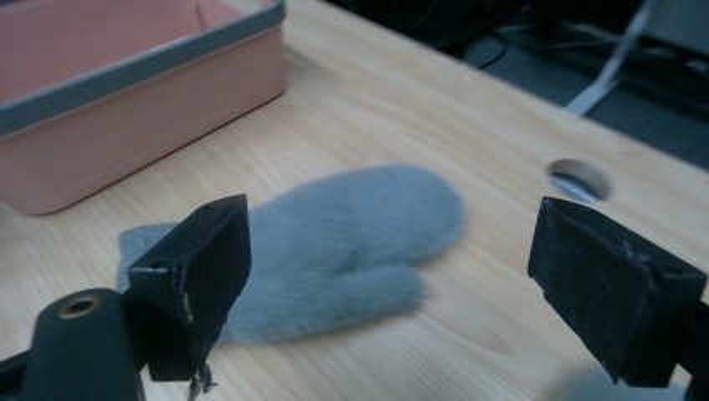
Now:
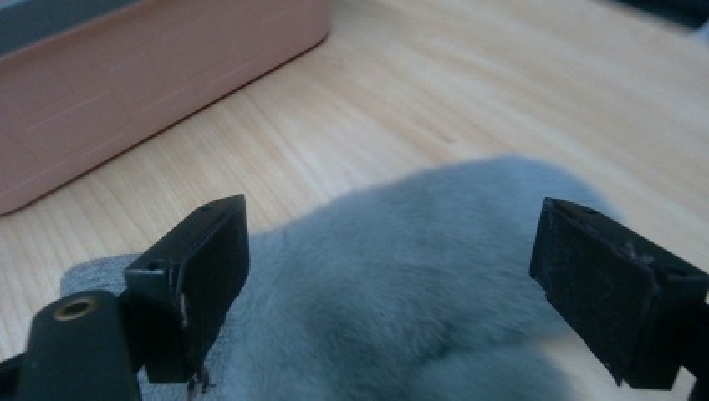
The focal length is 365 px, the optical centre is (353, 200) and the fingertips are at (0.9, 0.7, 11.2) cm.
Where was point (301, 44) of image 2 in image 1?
[266, 96]
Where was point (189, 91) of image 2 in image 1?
[188, 127]
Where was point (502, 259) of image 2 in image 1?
[395, 231]
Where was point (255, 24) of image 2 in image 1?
[235, 83]
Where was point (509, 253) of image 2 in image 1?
[400, 226]
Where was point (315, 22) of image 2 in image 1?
[276, 81]
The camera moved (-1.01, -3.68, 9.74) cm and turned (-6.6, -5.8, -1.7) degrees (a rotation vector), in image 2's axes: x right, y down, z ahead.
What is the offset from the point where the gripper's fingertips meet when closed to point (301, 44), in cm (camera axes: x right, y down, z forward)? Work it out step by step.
Same point in image 1: (266, 96)
Lens distortion: small
Corrected for the turn = (266, 96) rotated by (6.6, 5.8, 1.7) degrees = (305, 49)
Parallax in y = 49 − 44 = 5 px, too small to triangulate
Depth ≈ 24.3 cm
Right of the camera = (x − centre x) × depth / focal length = (301 − 353) × 24.3 / 365 = -3.5 cm
Down from the camera = (y − centre y) × depth / focal length = (44 − 200) × 24.3 / 365 = -10.4 cm
Offset = (right, down, depth) − fingertips = (-3.5, -10.4, 24.3) − (0.9, 0.7, 11.2) = (-4.4, -11.1, 13.1) cm
Is that point where the fingertips would close? no
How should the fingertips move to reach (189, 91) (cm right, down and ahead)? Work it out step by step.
Same point in image 1: (188, 127)
Lens distortion: small
Corrected for the turn = (188, 127) rotated by (6.6, 5.8, 1.7) degrees = (229, 82)
Parallax in x = 229 − 189 = 40 px
Pixels from centre = 229 − 353 = -124 px
Depth = (focal length × move right − pixels from centre × move ahead) / parallax = (365 × (-1.01) − (-124) × 9.74) / 40 = (-368.65 − (-1207.76)) / 40 = 839.11 / 40 = 21.0 cm
Right of the camera = (x − centre x) × depth / focal length = (189 − 353) × 21.0 / 365 = -9.4 cm
Down from the camera = (y − centre y) × depth / focal length = (91 − 200) × 21.0 / 365 = -6.3 cm
Offset = (right, down, depth) − fingertips = (-9.4, -6.3, 21.0) − (0.9, 0.7, 11.2) = (-10.3, -7.0, 9.8) cm
Is that point where the fingertips would close? no
